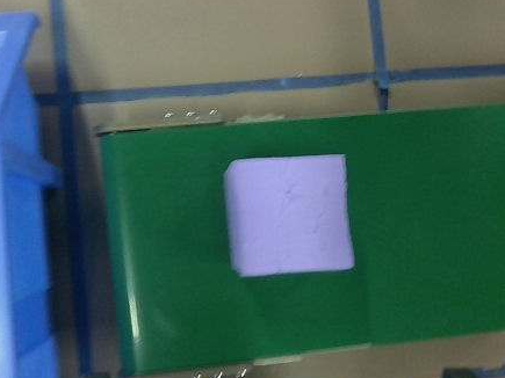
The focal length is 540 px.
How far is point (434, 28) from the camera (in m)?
0.425
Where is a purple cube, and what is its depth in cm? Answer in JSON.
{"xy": [288, 216], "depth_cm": 31.9}
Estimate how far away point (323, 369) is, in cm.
39.8
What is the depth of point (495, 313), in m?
0.338
